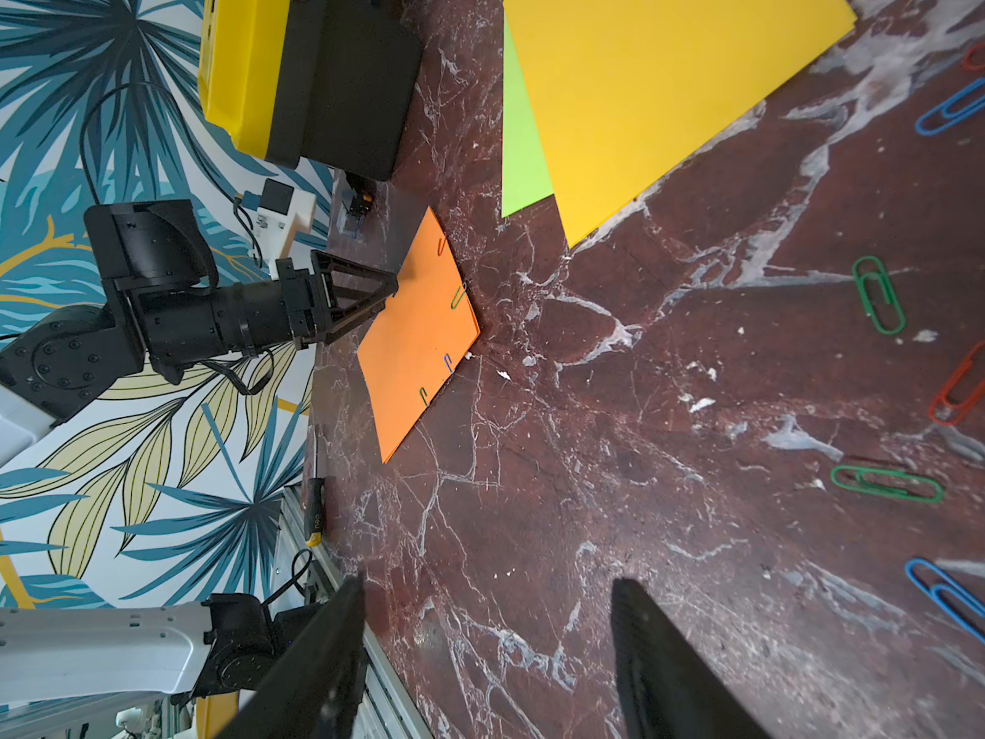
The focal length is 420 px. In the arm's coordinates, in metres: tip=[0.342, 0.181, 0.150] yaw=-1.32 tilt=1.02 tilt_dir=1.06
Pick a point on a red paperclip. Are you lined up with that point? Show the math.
Red paperclip: at (957, 409)
Spot straight below the gripper: (730, 525)
Gap right in the image ≈ 0.074 m
Gap up in the image ≈ 0.045 m
Image right, in the arm's axes = (cos(yaw), sin(yaw)) = (cos(-1.32), sin(-1.32)) = (0.248, -0.969)
Image up, in the arm's axes = (-sin(yaw), cos(yaw)) = (0.969, 0.248)
Move = gap right · image right + gap up · image up = 0.074 · (0.248, -0.969) + 0.045 · (0.969, 0.248) = (0.062, -0.061) m
Goal = tip + move = (0.342, 0.181) + (0.062, -0.061) = (0.404, 0.120) m
Distance to move = √(0.062² + (-0.061)²) = 0.087 m
Lined up (within 0.02 m)? 0.087 ≥ 0.02, so no
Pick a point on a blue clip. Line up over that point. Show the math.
Blue clip: at (961, 96)
Spot straight below the gripper: (730, 525)
Gap right in the image ≈ 0.085 m
Gap up in the image ≈ 0.140 m
Image right, in the arm's axes = (cos(yaw), sin(yaw)) = (cos(-1.32), sin(-1.32)) = (0.248, -0.969)
Image up, in the arm's axes = (-sin(yaw), cos(yaw)) = (0.969, 0.248)
Move = gap right · image right + gap up · image up = 0.085 · (0.248, -0.969) + 0.140 · (0.969, 0.248) = (0.157, -0.048) m
Goal = tip + move = (0.342, 0.181) + (0.157, -0.048) = (0.499, 0.133) m
Distance to move = √(0.157² + (-0.048)²) = 0.164 m
Lined up to begin with (within 0.02 m)? 0.164 ≥ 0.02, so no
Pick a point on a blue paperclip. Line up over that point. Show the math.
Blue paperclip: at (948, 586)
Spot straight below the gripper: (730, 525)
Gap right in the image ≈ 0.065 m
Gap up in the image ≈ -0.007 m
Image right, in the arm's axes = (cos(yaw), sin(yaw)) = (cos(-1.32), sin(-1.32)) = (0.248, -0.969)
Image up, in the arm's axes = (-sin(yaw), cos(yaw)) = (0.969, 0.248)
Move = gap right · image right + gap up · image up = 0.065 · (0.248, -0.969) + (-0.007) · (0.969, 0.248) = (0.009, -0.065) m
Goal = tip + move = (0.342, 0.181) + (0.009, -0.065) = (0.351, 0.116) m
Distance to move = √(0.009² + (-0.065)²) = 0.066 m
Lined up to begin with (within 0.02 m)? 0.066 ≥ 0.02, so no
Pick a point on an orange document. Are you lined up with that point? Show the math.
Orange document: at (423, 332)
Spot straight below the gripper: (730, 525)
Gap right in the image ≈ -0.260 m
Gap up in the image ≈ 0.129 m
Image right, in the arm's axes = (cos(yaw), sin(yaw)) = (cos(-1.32), sin(-1.32)) = (0.248, -0.969)
Image up, in the arm's axes = (-sin(yaw), cos(yaw)) = (0.969, 0.248)
Move = gap right · image right + gap up · image up = -0.260 · (0.248, -0.969) + 0.129 · (0.969, 0.248) = (0.061, 0.284) m
Goal = tip + move = (0.342, 0.181) + (0.061, 0.284) = (0.403, 0.465) m
Distance to move = √(0.061² + 0.284²) = 0.290 m
Lined up (within 0.02 m)? 0.290 ≥ 0.02, so no
